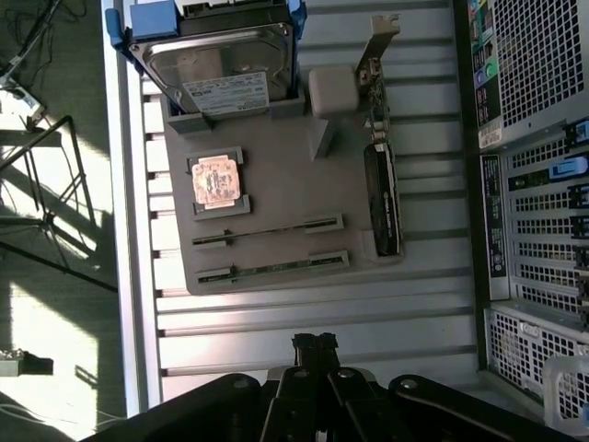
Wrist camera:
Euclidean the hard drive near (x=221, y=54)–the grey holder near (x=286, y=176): 14.8 centimetres
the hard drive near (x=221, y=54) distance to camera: 23.2 centimetres
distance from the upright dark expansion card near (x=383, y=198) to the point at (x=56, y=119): 129.8 centimetres
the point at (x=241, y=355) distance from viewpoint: 36.2 centimetres
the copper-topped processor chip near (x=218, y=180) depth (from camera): 34.6 centimetres
